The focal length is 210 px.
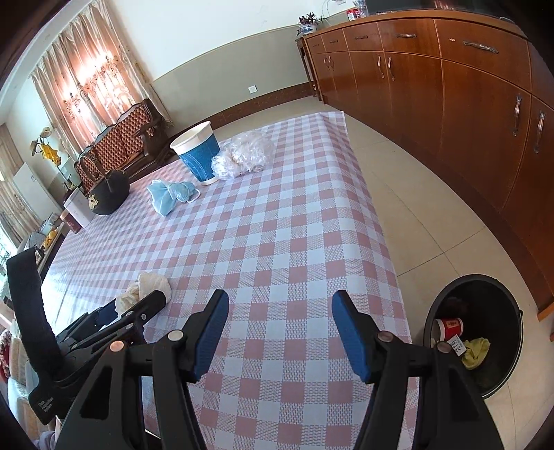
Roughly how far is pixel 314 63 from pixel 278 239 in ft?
6.948

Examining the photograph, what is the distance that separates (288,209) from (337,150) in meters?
0.131

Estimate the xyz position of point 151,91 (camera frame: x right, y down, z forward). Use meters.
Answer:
(-1.528, -1.756, 1.747)

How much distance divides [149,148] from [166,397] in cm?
232.9

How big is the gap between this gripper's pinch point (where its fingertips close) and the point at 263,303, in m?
0.032

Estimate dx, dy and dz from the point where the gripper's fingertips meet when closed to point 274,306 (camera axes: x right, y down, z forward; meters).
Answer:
(-0.005, 0.013, 0.022)

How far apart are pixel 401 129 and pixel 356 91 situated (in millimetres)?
494

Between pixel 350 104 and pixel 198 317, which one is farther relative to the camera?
pixel 350 104

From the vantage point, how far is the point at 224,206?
0.257m

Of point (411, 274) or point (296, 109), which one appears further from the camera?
point (296, 109)

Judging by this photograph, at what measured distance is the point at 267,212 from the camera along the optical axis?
0.726ft

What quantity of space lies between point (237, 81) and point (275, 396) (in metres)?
2.695

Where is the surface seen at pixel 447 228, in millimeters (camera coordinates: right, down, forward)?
(620, -35, 607)

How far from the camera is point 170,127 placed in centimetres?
215.7

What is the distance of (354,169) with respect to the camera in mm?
260

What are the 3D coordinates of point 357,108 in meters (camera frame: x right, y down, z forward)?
(0.563, -0.939, 1.261)

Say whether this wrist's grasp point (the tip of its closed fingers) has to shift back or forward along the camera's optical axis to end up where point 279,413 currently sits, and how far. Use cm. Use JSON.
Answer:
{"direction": "back", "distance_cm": 3.1}

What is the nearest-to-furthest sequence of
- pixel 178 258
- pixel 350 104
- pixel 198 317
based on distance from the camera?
pixel 198 317
pixel 178 258
pixel 350 104

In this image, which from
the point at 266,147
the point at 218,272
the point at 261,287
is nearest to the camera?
the point at 261,287

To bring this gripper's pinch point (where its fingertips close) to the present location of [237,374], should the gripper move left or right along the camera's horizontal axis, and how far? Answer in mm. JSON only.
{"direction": "left", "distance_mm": 30}

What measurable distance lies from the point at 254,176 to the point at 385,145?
3.601ft

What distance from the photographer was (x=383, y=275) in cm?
15.5

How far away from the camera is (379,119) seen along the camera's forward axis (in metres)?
1.056

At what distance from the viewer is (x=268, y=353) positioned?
12.8 centimetres

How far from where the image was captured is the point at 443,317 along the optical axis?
375 millimetres

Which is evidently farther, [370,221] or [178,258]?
[178,258]

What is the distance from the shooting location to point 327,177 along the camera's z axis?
0.227 m
